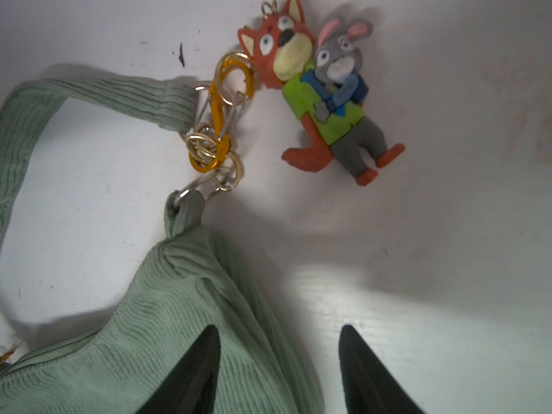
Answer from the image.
If the arm was aimed at the gold clip at pixel column 223, row 118 but stopped at the decoration at pixel column 326, row 100, on which side of its target did it miss, left or right?
Answer: right
If I poke the left side of the gold clip at pixel column 223, row 118, as seen in the image, does it move closer to the decoration at pixel column 326, row 100?
Answer: yes
